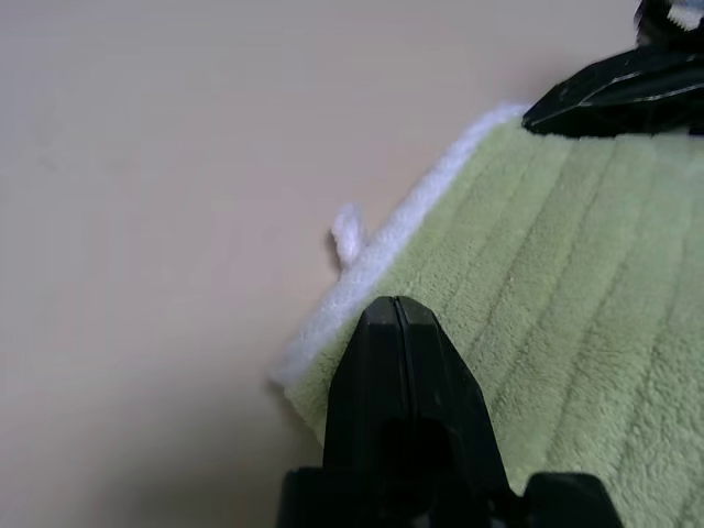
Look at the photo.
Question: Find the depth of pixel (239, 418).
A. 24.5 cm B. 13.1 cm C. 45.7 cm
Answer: B. 13.1 cm

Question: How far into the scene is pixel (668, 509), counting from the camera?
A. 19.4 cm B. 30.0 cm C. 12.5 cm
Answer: C. 12.5 cm

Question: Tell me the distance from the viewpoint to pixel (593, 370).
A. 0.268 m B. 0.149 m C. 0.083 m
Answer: B. 0.149 m

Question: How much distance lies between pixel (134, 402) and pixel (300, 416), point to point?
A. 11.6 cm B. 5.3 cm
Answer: B. 5.3 cm

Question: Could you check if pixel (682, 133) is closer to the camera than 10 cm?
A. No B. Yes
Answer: A. No

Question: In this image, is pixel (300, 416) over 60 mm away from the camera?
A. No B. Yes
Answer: B. Yes

